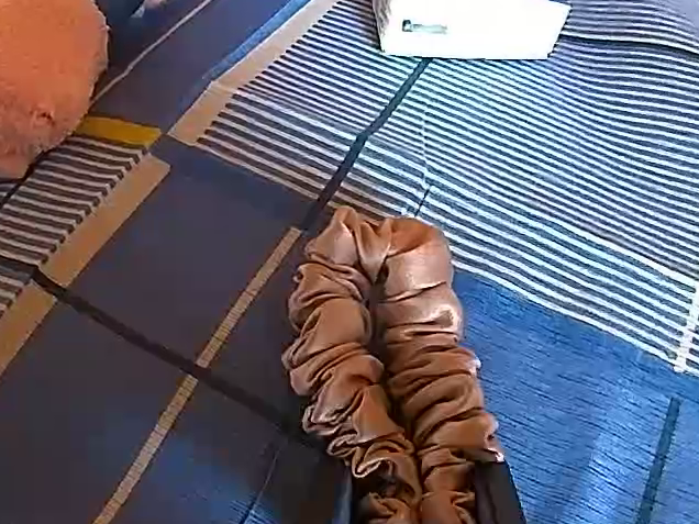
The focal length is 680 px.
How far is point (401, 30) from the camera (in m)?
0.18
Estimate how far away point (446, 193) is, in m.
0.16
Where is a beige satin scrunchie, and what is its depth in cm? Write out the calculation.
Pixel: (407, 419)
Edges: (327, 446), (487, 412)
Size in pixels = √((487 - 327)² + (446 - 412)²) = 164 px
Real size ≈ 2.9 cm
Depth = focal length · real size / size in pixels = 680 · 2.9 / 164 = 12.0 cm
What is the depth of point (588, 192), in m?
0.17
